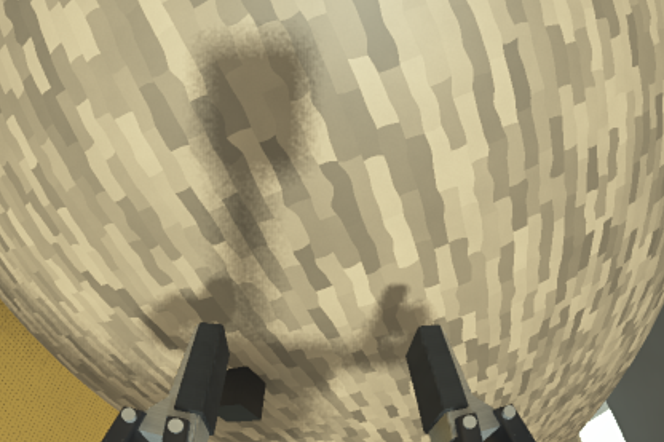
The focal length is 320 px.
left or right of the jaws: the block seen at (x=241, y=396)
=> left
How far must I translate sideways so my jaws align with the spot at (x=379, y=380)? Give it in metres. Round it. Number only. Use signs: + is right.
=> 0.05
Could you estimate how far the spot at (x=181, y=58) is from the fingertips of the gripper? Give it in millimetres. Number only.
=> 118
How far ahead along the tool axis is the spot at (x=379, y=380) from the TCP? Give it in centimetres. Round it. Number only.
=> 4
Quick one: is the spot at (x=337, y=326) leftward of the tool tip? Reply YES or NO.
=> NO.
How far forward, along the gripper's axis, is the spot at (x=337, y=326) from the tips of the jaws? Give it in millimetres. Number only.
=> 38
